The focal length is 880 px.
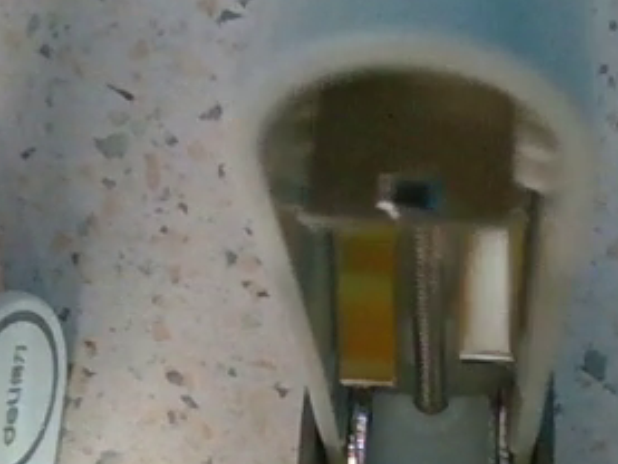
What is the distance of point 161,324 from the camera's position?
12.3cm

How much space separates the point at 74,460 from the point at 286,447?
0.098ft

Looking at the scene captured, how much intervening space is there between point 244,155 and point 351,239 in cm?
1.7

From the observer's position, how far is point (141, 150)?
0.414 feet

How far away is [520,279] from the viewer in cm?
6.8

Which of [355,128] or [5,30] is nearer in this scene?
[355,128]

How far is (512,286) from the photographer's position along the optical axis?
70 mm

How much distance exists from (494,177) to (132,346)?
0.079 metres

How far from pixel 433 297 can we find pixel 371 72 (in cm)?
2.8

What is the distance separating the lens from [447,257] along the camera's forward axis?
0.233 ft

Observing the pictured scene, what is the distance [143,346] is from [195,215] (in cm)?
1.9

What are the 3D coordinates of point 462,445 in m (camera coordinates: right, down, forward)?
(0.016, 0.023, 0.091)

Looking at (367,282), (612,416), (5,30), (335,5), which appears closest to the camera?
(335,5)

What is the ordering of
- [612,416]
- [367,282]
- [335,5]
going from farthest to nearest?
[612,416]
[367,282]
[335,5]

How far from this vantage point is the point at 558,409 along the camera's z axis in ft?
0.362

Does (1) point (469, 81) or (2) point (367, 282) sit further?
(2) point (367, 282)

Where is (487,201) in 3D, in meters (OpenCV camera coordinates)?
(0.012, -0.002, 0.056)

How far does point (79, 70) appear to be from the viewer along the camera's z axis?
5.09 inches

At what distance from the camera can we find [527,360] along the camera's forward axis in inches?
2.85

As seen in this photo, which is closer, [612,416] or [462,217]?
[462,217]

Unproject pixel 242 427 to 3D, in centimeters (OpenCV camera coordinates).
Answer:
(-0.9, 2.7, 11.9)

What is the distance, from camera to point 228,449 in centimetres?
11.9

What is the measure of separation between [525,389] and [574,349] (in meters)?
0.038
